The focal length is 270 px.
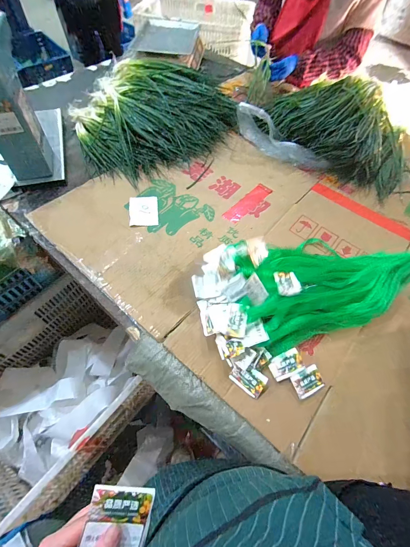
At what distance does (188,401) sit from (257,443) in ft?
0.440

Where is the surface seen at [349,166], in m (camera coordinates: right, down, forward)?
(0.420, -0.310, 0.774)

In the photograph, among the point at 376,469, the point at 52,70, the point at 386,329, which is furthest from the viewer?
the point at 52,70

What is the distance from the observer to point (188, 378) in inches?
19.33

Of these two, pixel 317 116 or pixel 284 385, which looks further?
pixel 317 116

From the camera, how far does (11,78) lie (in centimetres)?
58.2

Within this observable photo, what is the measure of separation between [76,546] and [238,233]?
59.7cm

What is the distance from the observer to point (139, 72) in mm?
885

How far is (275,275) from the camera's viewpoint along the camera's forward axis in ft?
1.831

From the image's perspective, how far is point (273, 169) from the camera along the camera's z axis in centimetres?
80.8

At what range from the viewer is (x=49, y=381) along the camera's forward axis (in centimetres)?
89.5

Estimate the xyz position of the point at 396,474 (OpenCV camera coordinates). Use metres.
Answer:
(0.305, 0.318, 0.423)

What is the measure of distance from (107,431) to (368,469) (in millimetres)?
718

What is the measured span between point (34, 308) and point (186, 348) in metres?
0.592

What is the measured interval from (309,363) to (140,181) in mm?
638

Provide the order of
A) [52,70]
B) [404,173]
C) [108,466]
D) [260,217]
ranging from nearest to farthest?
[260,217]
[404,173]
[108,466]
[52,70]

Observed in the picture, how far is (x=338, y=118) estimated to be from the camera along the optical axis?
77.8cm

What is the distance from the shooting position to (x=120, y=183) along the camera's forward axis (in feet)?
2.490

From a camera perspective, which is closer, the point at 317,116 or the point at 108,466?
the point at 317,116

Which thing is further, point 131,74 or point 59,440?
point 131,74

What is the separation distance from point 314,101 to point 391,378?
75.9cm

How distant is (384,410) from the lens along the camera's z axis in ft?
1.616

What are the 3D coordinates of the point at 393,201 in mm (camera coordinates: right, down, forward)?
(546, -211, 775)
